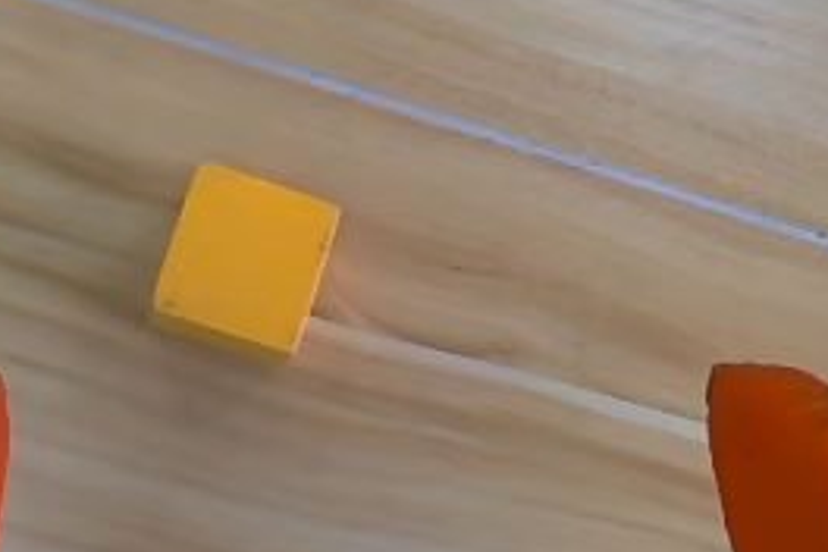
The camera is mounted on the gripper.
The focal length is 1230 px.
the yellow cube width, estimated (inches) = 1.5
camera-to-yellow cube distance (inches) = 12.3
